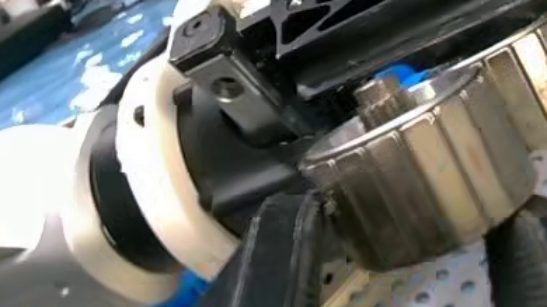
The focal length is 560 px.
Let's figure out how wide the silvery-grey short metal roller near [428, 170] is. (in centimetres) around 3.1 centimetres
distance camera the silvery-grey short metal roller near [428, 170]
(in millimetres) around 79 millimetres
